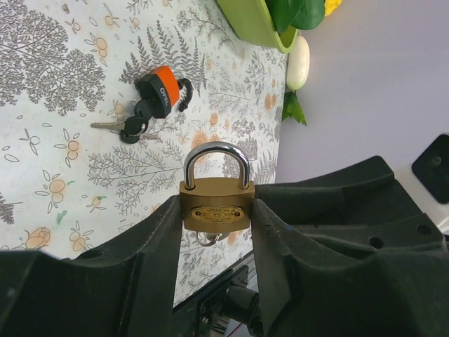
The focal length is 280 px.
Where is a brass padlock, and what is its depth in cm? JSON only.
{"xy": [215, 203], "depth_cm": 13.5}
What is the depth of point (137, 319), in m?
0.06
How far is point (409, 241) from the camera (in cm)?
17.1
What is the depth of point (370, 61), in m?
0.65
